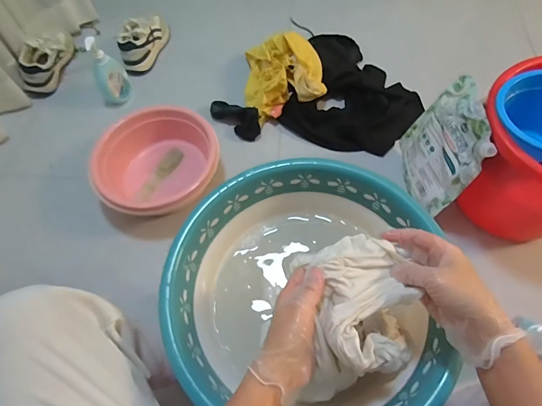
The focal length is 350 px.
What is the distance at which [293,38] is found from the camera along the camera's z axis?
41.65 inches

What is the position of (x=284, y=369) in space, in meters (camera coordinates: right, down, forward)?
(0.012, 0.156, 0.331)

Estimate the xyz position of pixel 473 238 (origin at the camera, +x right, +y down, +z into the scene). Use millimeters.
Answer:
(489, 85, 855)

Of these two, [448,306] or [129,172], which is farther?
[129,172]

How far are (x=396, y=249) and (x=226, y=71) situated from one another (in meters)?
1.956

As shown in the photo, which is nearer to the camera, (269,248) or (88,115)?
(269,248)

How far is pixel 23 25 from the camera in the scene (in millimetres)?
1132

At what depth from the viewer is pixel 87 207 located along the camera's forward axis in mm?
1218

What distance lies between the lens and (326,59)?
109.9cm

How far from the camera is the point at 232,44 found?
6.777 ft

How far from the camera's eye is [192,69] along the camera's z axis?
207.7cm

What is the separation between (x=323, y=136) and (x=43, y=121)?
35.41 inches

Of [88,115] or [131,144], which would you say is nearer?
[131,144]

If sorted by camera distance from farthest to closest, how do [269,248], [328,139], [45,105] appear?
[45,105]
[328,139]
[269,248]

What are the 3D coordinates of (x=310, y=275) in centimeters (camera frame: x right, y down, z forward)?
(4.3, 7.8, 38.4)

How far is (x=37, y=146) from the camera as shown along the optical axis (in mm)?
1135

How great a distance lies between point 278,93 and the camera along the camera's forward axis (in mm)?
1002

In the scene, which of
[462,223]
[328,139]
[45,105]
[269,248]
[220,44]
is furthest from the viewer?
[220,44]

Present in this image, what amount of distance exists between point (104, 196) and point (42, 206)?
0.435 metres

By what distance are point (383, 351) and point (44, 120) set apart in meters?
1.228

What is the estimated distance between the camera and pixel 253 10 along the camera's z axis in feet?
6.483

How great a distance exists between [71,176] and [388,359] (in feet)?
3.869

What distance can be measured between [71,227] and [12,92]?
448mm
